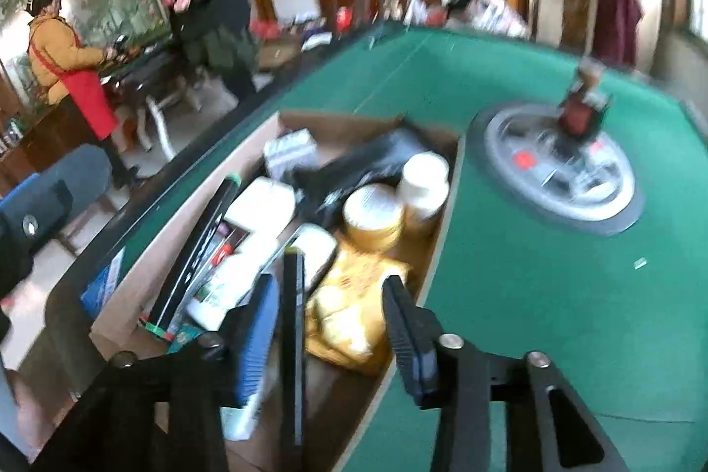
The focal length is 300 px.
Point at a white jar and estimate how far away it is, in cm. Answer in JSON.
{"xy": [424, 189], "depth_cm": 18.9}
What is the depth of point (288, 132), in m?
0.337
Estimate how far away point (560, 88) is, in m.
0.349
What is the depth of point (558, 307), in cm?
15.9
